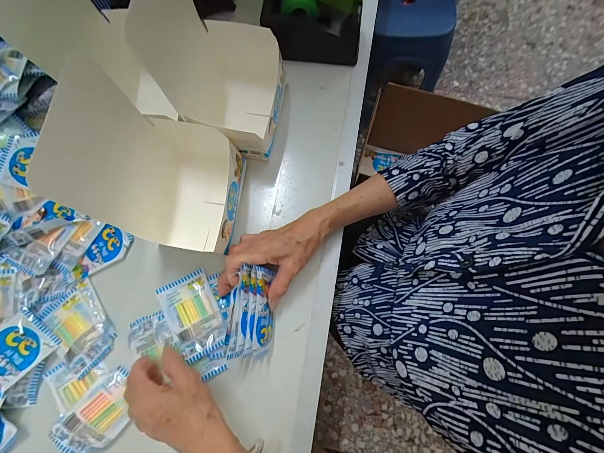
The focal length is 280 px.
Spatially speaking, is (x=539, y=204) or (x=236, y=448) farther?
(x=236, y=448)

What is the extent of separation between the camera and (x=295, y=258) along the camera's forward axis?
0.337 meters

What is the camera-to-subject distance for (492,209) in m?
0.269

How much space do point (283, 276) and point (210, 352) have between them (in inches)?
5.35

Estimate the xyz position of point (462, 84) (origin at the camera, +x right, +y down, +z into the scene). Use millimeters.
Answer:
(686, -604, 1203)

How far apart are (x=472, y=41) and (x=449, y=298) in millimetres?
1496

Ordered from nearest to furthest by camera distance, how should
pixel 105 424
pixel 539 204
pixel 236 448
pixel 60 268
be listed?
pixel 539 204 < pixel 236 448 < pixel 105 424 < pixel 60 268

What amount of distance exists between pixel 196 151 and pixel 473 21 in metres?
1.565

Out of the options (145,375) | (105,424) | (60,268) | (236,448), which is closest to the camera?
(236,448)

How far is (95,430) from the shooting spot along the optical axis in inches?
13.20

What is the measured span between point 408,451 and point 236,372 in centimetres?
85.3

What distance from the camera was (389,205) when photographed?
0.374m

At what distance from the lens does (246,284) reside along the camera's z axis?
33.4 centimetres

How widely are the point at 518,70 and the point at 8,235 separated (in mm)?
1728

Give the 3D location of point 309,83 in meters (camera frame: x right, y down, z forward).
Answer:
(0.013, -0.239, 0.471)

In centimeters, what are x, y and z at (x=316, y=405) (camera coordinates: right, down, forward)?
(1.8, 22.1, 34.9)

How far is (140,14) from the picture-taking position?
34.2cm

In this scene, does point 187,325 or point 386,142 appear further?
point 386,142

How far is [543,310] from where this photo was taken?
0.182m

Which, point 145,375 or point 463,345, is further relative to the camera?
point 145,375

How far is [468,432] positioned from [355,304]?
0.242 meters

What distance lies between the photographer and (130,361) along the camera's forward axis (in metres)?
0.363

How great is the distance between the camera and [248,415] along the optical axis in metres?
0.352
